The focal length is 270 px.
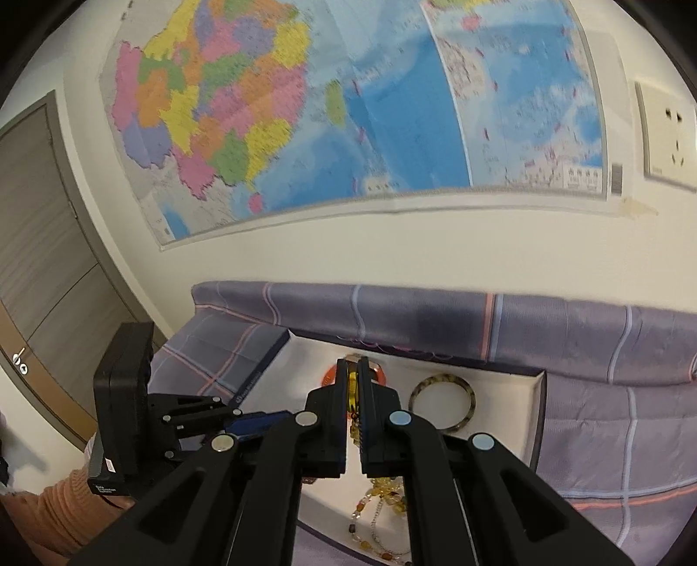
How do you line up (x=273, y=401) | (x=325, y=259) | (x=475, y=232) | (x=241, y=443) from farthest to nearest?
(x=325, y=259) → (x=273, y=401) → (x=475, y=232) → (x=241, y=443)

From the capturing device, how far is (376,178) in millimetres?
243

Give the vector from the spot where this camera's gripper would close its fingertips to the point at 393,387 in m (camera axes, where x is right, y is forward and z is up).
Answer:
(0.042, 0.124, -0.049)

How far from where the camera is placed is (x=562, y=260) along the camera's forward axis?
19.5cm

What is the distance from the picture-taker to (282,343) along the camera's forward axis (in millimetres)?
332

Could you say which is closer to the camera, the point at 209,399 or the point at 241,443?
the point at 241,443

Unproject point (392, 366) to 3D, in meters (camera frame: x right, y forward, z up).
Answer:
(0.044, 0.265, -0.067)

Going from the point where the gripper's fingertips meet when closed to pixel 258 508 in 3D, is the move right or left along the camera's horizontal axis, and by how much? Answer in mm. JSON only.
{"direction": "left", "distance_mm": 21}

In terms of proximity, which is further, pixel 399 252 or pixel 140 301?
pixel 140 301

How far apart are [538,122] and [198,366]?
1.730 feet

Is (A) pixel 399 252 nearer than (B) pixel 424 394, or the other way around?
(B) pixel 424 394

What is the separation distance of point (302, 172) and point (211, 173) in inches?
7.09

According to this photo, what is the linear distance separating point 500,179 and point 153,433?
346 mm

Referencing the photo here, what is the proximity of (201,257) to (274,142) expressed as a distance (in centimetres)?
37.3

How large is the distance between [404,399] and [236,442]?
20.2 centimetres

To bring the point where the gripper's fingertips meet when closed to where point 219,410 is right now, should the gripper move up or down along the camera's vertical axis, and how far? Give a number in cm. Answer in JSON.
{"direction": "down", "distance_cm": 5.7}

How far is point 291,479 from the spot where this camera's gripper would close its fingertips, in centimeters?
7.8

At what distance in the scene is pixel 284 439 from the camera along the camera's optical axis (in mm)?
66

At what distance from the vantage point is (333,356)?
0.308 metres

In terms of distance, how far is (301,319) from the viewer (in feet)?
1.330

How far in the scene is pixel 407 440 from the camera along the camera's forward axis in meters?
0.070

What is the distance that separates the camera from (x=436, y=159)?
0.203 meters

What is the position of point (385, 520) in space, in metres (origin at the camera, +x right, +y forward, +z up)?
(0.028, 0.156, -0.172)

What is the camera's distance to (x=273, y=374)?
313 millimetres

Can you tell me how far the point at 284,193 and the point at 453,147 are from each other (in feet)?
0.683

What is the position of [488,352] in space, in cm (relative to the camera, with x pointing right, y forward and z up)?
(15.6, 26.9, -5.7)

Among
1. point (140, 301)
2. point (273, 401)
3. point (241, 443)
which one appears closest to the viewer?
point (241, 443)
